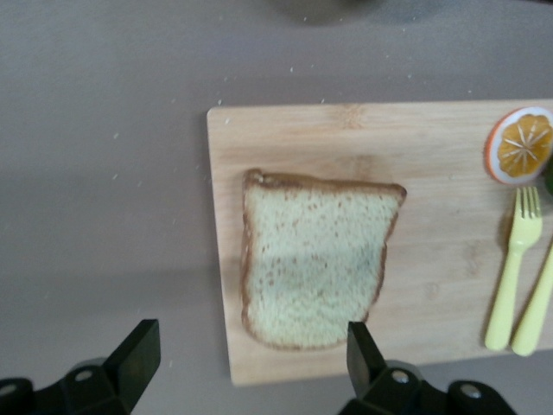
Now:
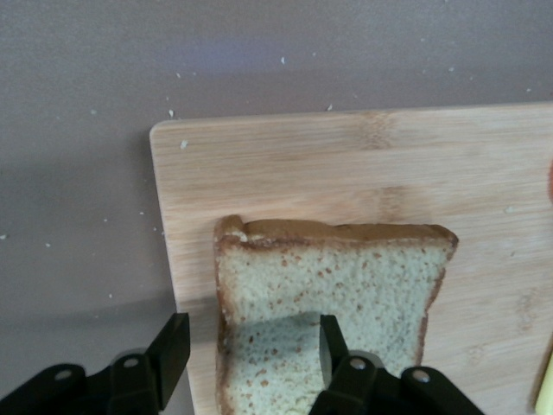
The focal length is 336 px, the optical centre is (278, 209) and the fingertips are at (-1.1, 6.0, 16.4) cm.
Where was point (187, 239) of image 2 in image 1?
[226, 183]
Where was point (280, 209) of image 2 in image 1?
[286, 166]
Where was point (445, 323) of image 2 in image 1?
[407, 261]
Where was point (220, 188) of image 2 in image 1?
[248, 150]
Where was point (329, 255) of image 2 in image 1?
[315, 195]
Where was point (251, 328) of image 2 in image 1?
[264, 241]
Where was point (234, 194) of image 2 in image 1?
[257, 154]
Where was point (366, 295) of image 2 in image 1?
[341, 226]
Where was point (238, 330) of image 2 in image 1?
[255, 242]
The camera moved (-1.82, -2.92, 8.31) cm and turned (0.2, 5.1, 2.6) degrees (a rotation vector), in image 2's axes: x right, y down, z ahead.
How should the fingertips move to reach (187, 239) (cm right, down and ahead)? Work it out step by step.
Match in image 1: (226, 183)
Lens distortion: small
Corrected for the turn = (226, 183) rotated by (-0.2, -5.1, -2.6) degrees = (194, 187)
Parallax in y = 187 - 239 = -52 px
Pixels from centre = 187 - 209 = -22 px
Depth = (focal length * move down - pixels from centre * move ahead) / parallax = (336 * (-2.92) - (-22) * 8.31) / (-52) = (-981.12 - (-182.82)) / (-52) = -798.3 / (-52) = 15.4 cm
Right of the camera = (x - centre x) * depth / focal length = (187 - 278) * 15.4 / 336 = -4.2 cm
Down from the camera = (y - centre y) * depth / focal length = (239 - 209) * 15.4 / 336 = 1.4 cm
From the fingertips = (right, down, depth) - fingertips = (-4.2, 1.4, 15.4) - (-1.1, 6.0, 16.4) = (-3.1, -4.6, -1.0) cm
Would the fingertips close on that exact spot? no
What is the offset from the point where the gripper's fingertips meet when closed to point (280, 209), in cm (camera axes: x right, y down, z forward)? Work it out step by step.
Match in image 1: (286, 166)
Lens distortion: small
Corrected for the turn = (286, 166) rotated by (-0.2, -5.1, -2.6) degrees = (254, 167)
Parallax in y = 167 - 209 = -42 px
Pixels from centre = 167 - 209 = -42 px
Depth = (focal length * move down - pixels from centre * move ahead) / parallax = (336 * (-2.92) - (-42) * 8.31) / (-42) = (-981.12 - (-349.02)) / (-42) = -632.1 / (-42) = 15.1 cm
Right of the camera = (x - centre x) * depth / focal length = (280 - 278) * 15.1 / 336 = 0.1 cm
Down from the camera = (y - centre y) * depth / focal length = (209 - 209) * 15.1 / 336 = 0.0 cm
From the fingertips = (right, down, depth) - fingertips = (0.1, 0.0, 15.1) - (-1.1, 6.0, 16.4) = (1.2, -6.0, -1.3) cm
Would the fingertips close on that exact spot? no
